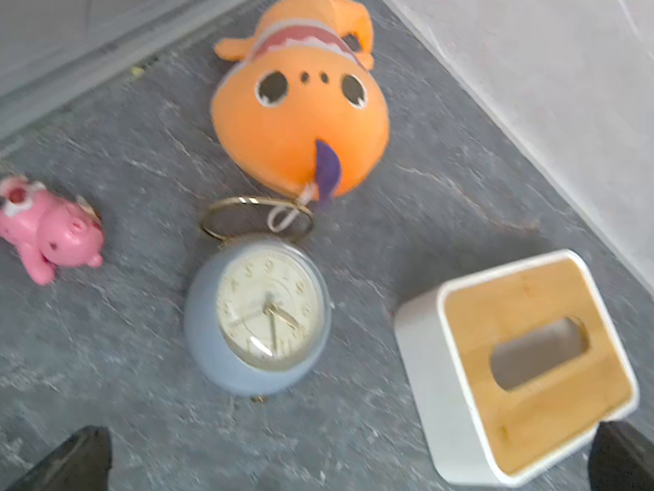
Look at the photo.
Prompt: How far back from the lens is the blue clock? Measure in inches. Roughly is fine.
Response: 12 inches

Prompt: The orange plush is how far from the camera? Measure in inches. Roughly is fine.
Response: 12 inches

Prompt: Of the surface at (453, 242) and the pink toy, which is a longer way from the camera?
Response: the surface at (453, 242)

